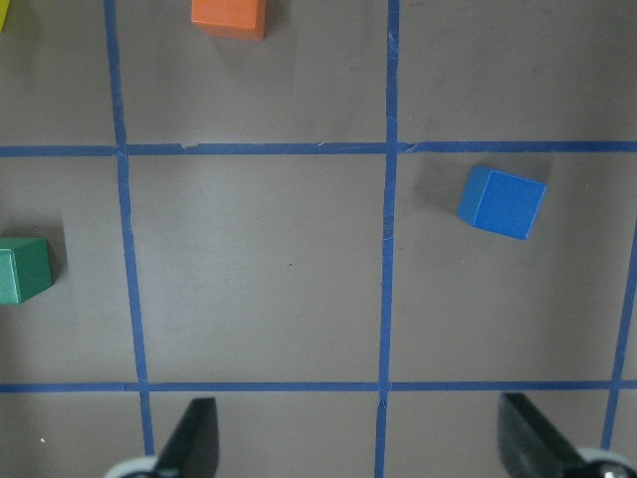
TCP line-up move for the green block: Left: 27 cm and up: 0 cm
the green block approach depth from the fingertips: 25 cm
